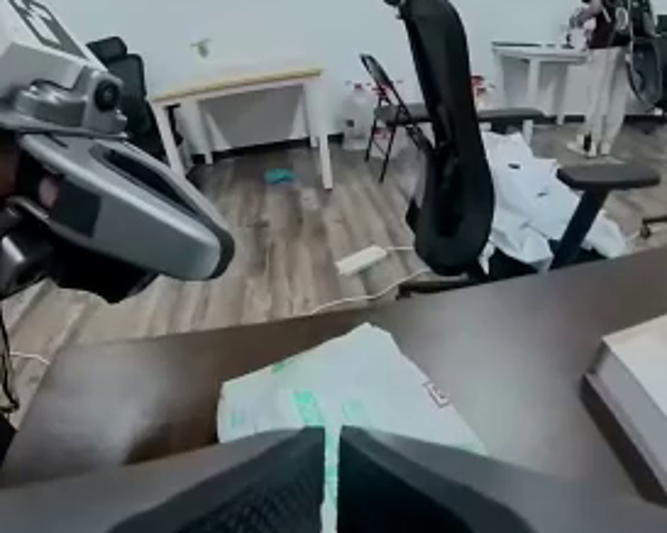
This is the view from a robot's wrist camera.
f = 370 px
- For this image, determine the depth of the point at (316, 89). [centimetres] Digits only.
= 214.2
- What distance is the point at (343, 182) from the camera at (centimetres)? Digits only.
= 239.3
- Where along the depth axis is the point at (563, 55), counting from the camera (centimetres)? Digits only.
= 241.7
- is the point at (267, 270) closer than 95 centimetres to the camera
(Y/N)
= N
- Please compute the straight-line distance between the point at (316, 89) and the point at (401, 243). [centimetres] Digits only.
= 114.8
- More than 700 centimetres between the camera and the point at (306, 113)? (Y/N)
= N
